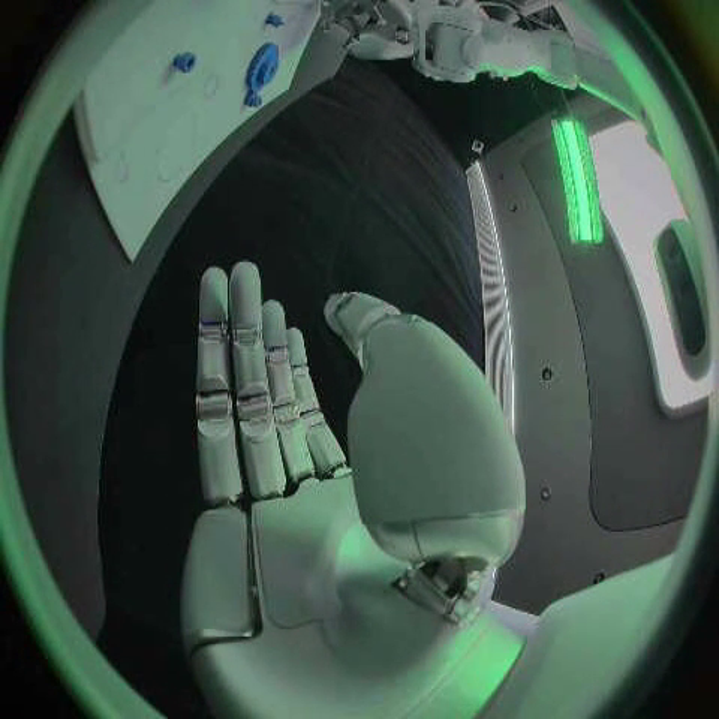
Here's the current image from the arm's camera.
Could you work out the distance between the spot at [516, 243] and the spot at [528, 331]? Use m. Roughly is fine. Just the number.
0.92
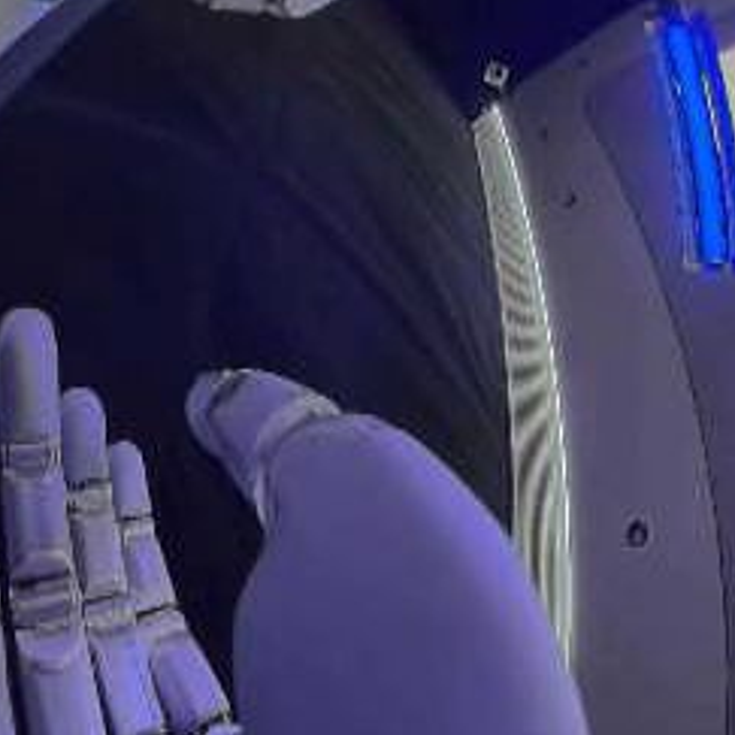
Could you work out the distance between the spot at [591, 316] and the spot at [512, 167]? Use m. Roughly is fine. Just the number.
1.22
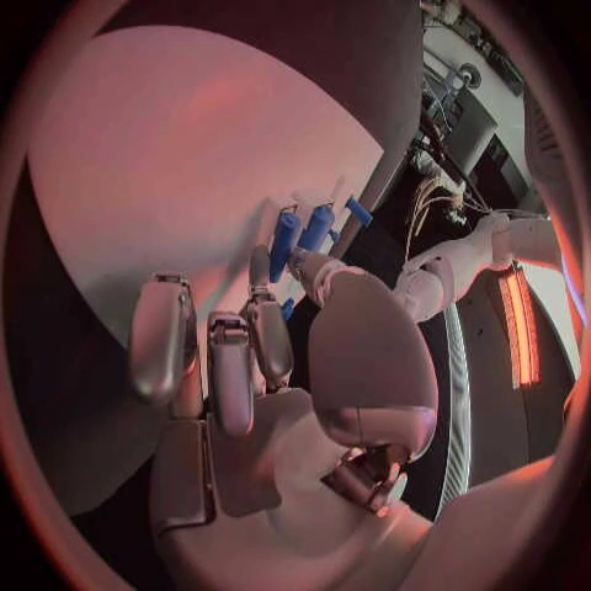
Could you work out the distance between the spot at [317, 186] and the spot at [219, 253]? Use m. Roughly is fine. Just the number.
0.10
